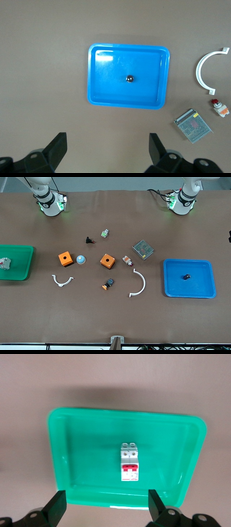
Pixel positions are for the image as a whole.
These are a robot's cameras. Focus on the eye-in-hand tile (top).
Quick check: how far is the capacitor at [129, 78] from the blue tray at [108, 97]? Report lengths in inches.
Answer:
5.5 inches
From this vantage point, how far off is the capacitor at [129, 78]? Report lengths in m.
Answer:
0.571 meters
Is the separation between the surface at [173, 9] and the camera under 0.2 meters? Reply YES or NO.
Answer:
NO
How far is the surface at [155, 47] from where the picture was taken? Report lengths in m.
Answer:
0.565 meters
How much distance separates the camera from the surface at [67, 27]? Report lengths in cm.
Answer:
59.9 centimeters
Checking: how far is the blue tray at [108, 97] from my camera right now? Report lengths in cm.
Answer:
63.7 centimeters
